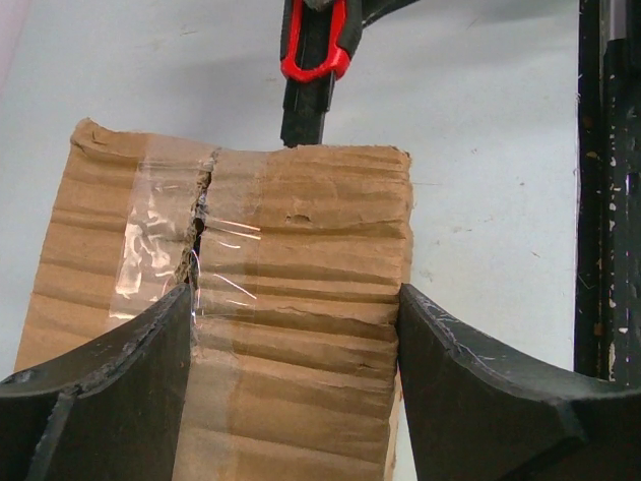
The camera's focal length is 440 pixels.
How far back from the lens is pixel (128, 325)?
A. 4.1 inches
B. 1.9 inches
A.

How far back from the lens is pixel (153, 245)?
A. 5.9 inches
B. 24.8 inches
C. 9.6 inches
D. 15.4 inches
A.

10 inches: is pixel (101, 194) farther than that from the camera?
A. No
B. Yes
A.

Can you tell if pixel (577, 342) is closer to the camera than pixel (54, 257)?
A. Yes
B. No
B.

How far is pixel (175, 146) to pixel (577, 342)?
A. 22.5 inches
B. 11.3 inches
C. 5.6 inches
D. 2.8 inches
B.

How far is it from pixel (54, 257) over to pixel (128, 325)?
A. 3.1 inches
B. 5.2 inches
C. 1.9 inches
A.

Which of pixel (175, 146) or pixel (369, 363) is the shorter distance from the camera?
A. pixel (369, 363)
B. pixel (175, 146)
A.

